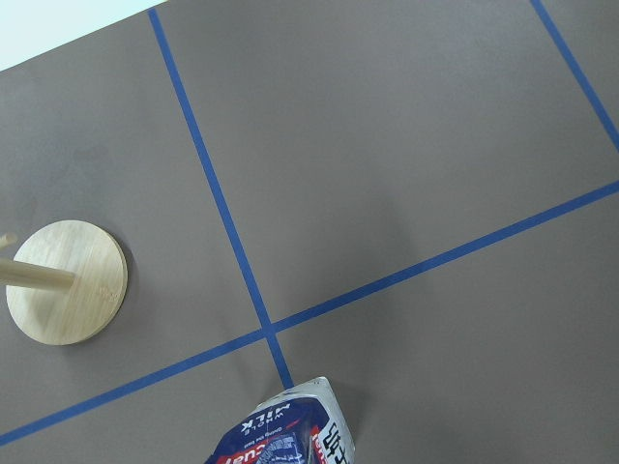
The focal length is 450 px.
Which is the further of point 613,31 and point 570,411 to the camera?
point 613,31

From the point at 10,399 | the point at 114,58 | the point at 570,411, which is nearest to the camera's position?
the point at 570,411

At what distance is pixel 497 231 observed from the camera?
0.447 metres

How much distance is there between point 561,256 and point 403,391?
7.94 inches

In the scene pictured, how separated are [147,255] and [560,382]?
1.384ft

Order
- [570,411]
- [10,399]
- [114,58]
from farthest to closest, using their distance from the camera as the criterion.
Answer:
[114,58], [10,399], [570,411]

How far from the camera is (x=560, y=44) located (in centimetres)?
47.9

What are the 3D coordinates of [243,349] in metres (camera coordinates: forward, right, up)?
(0.445, -0.066, -0.114)

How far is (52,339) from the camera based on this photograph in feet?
1.475

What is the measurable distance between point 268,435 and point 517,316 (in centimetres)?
27.4

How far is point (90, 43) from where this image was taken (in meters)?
0.527

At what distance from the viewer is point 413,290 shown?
1.452 feet

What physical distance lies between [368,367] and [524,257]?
187 millimetres

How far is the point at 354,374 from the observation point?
0.432m

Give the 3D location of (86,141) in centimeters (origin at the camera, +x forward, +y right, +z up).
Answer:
(50.3, -25.0, 10.4)

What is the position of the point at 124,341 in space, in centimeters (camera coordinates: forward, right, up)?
(45.6, -18.8, -10.9)

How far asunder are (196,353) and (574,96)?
1.539 ft

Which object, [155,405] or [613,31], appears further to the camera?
[613,31]

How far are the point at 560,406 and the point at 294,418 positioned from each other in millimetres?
277

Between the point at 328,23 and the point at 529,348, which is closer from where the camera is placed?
the point at 529,348

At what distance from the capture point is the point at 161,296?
462mm

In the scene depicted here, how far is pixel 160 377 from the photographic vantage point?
44.6 centimetres

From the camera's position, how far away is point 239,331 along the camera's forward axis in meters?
0.449
